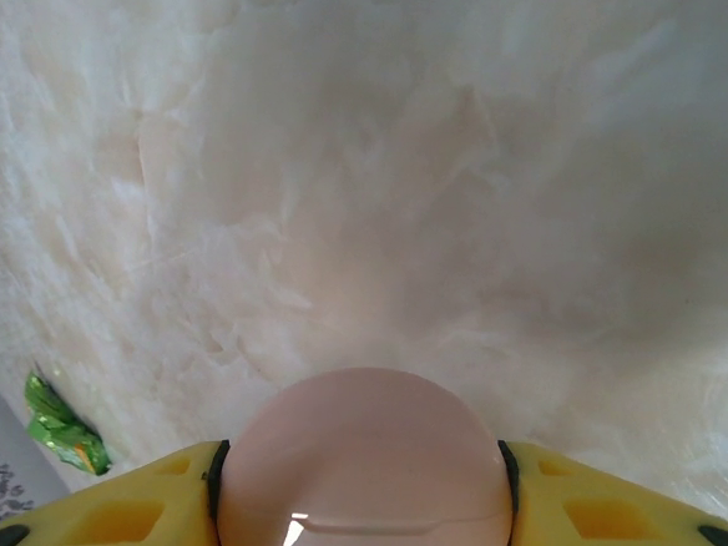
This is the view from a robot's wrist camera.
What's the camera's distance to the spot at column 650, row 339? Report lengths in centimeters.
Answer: 9.9 cm
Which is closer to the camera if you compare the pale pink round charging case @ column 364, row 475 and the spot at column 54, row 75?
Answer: the pale pink round charging case @ column 364, row 475
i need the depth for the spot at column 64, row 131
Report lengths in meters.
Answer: 0.220 m
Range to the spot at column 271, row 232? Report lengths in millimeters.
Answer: 159 mm
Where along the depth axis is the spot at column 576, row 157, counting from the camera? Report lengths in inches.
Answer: 3.7 in
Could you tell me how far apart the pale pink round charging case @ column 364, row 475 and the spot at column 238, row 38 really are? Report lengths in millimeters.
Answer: 118 mm
